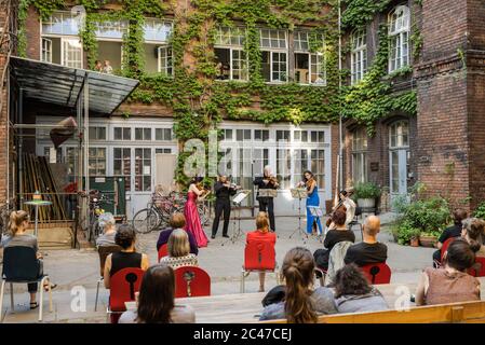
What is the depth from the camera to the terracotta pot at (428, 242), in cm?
1253.1
